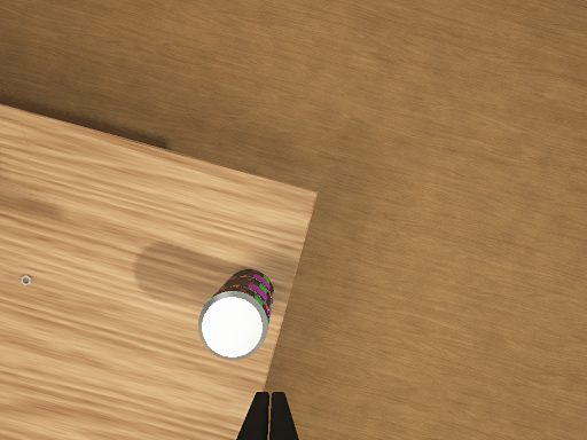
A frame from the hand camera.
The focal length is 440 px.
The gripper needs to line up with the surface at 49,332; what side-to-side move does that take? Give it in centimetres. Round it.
left: 24 cm
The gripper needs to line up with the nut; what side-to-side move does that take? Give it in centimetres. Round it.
left: 26 cm
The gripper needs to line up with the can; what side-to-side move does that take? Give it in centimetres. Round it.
left: 3 cm
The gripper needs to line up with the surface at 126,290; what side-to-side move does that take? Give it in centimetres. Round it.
left: 16 cm
